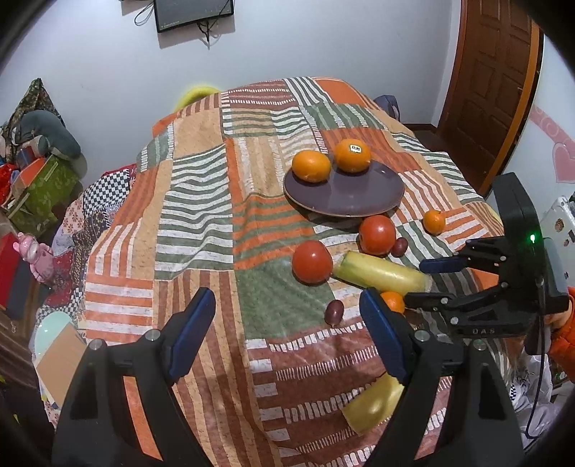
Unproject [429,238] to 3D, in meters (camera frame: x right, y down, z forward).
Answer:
(0.206, 0.009, 0.273)

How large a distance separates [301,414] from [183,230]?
27.9 cm

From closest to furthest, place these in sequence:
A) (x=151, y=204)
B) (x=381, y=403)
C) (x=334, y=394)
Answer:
(x=381, y=403) → (x=334, y=394) → (x=151, y=204)

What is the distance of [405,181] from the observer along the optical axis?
34.6 cm

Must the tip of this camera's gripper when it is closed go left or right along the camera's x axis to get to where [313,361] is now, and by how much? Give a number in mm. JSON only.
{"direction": "right", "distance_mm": 25}

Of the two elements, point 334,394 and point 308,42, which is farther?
point 308,42

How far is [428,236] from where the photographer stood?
27.7 cm

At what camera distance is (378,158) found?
395mm

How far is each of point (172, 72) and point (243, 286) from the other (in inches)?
49.41

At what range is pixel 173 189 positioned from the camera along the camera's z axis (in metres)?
0.35

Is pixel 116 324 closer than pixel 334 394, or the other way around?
pixel 334 394

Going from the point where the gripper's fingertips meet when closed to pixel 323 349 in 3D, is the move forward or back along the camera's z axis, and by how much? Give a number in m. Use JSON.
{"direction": "forward", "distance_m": 0.061}

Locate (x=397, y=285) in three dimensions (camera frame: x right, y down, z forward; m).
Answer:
(0.115, 0.056, 0.209)

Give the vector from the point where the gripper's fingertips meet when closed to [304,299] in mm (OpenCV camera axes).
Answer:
(18, 39, 104)

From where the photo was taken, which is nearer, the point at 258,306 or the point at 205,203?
the point at 258,306

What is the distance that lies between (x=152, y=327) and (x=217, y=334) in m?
0.10

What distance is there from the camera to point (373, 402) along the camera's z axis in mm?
133

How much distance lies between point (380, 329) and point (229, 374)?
165 mm

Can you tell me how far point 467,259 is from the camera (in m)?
0.18

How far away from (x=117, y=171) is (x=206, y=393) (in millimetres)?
781

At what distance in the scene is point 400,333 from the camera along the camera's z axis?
7.4cm

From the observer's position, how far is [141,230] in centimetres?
26.7

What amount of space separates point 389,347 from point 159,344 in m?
0.09

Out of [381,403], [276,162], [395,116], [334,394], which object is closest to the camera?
[381,403]

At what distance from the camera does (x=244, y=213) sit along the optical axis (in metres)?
0.32

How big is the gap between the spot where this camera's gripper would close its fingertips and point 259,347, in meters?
0.10

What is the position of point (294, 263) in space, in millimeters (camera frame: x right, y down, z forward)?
(6, 35, 240)
